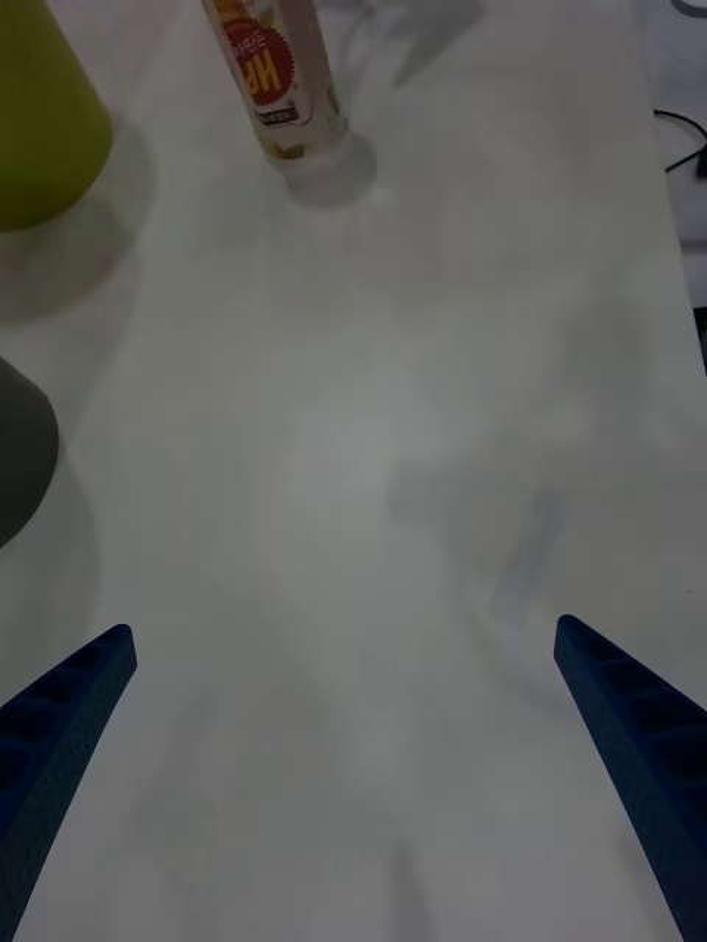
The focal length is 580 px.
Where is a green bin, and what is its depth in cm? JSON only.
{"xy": [37, 118], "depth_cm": 43.3}
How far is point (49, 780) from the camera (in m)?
0.105
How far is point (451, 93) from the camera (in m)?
0.442
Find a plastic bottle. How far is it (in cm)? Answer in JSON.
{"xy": [289, 90], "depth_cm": 37.9}
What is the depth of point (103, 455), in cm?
41.0
